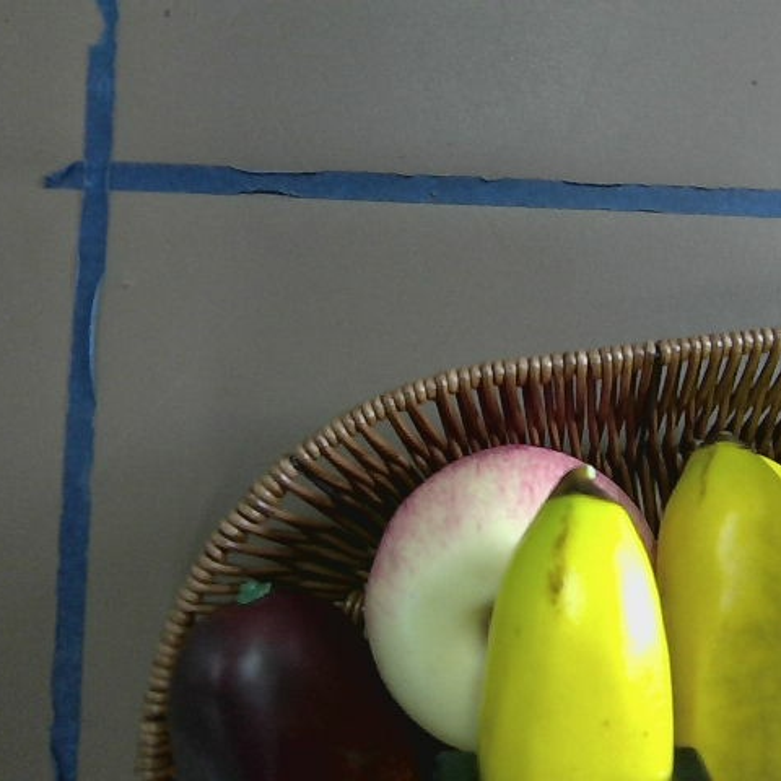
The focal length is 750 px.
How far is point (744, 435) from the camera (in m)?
0.25
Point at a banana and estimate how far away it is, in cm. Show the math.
Position in the image: (580, 671)
Edge pixels: (492, 623), (661, 623)
Size in the image = 661 - 492 = 169 px
Actual size ~ 3.2 cm
Distance from the camera = focal length * actual size / size in the image = 750 * 3.2 / 169 = 14.2 cm
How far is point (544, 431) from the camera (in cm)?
23.7
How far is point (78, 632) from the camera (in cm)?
25.1
